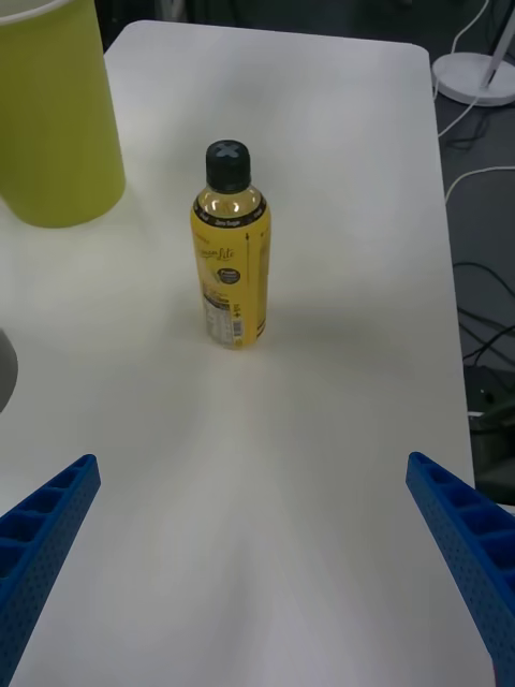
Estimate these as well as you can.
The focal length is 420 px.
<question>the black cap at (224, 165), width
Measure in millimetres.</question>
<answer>29 millimetres.</answer>
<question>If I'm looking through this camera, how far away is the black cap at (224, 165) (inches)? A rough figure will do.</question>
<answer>11 inches.</answer>
